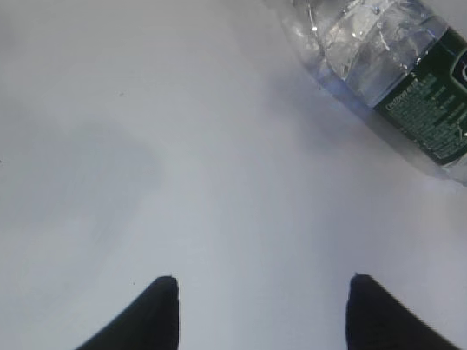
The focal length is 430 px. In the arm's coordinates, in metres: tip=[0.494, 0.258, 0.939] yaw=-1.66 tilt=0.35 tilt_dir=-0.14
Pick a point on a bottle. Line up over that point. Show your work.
Bottle: at (405, 64)
Where the gripper would land: (254, 237)
Offset right in the image ≈ 0.079 m
Offset up in the image ≈ 0.100 m
Image right, in the arm's axes = (cos(yaw), sin(yaw)) = (cos(-1.66), sin(-1.66)) = (-0.089, -0.996)
Image up, in the arm's axes = (-sin(yaw), cos(yaw)) = (0.996, -0.089)
Move = offset right × image right + offset up × image up = 0.079 × (-0.089, -0.996) + 0.100 × (0.996, -0.089) = (0.093, -0.088) m
Target = tip + move = (0.494, 0.258) + (0.093, -0.088) = (0.587, 0.170) m
Length of the move = √(0.093² + (-0.088)²) = 0.128 m
Lined up already (within 0.02 m)? 0.128 ≥ 0.02, so no
